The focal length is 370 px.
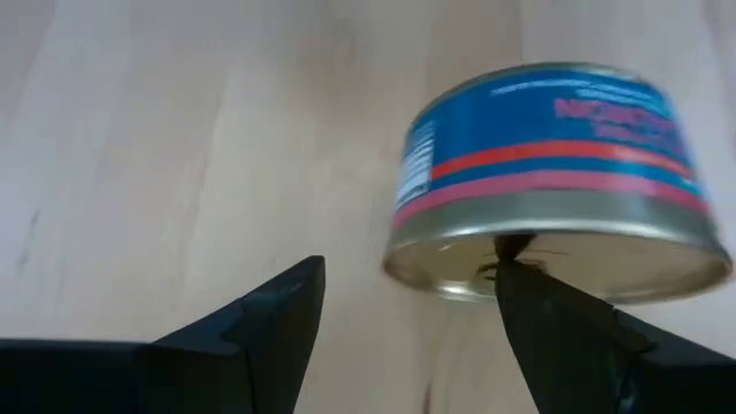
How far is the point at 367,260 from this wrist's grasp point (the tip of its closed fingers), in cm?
4.3

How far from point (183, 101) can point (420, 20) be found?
121 millimetres

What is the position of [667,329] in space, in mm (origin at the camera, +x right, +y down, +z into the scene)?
(116, 46, 144)

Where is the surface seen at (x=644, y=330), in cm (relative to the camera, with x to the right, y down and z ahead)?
(4.8, 2.1, 6.5)

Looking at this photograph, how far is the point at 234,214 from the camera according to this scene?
0.510 feet

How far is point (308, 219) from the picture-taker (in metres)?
0.155

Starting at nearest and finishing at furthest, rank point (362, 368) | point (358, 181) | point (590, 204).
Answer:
point (590, 204)
point (362, 368)
point (358, 181)

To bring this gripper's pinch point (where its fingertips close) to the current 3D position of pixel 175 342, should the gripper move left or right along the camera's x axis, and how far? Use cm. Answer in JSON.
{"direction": "left", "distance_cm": 4.1}

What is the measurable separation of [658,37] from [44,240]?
0.973 feet

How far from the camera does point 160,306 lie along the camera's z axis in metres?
0.144

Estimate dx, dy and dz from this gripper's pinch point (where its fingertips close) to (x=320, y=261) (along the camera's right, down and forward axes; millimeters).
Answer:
(-25, -5, -3)

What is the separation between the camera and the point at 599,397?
0.210 ft

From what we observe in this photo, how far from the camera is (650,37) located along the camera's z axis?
18.4cm

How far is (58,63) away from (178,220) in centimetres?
10.4

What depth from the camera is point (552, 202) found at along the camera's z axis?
0.071 meters

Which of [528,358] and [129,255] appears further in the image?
[129,255]

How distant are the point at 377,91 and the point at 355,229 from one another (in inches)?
2.63

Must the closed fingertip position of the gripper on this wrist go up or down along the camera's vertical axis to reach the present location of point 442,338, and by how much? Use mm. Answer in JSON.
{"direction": "down", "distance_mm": 30}

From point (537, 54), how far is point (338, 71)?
3.82 inches

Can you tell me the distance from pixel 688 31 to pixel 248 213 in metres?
0.231

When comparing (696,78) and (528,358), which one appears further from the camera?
(696,78)

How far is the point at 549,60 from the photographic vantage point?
17.9cm

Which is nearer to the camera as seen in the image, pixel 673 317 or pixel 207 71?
pixel 673 317

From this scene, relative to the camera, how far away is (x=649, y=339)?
0.203 ft

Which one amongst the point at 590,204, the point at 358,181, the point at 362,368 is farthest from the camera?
the point at 358,181

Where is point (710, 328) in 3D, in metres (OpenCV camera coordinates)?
(0.133, 0.046, 0.144)

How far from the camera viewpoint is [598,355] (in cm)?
6.4
